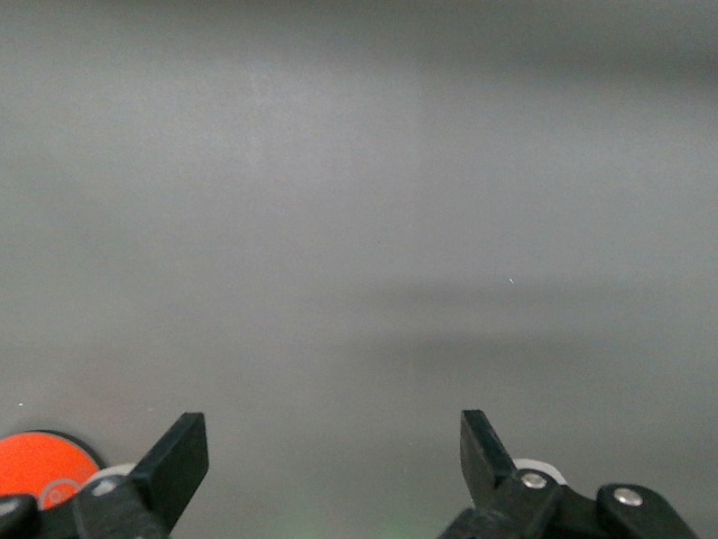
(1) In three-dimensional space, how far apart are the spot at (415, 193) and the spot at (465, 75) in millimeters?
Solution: 158
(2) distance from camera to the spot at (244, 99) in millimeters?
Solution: 545
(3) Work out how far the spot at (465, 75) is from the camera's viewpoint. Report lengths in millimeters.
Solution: 544
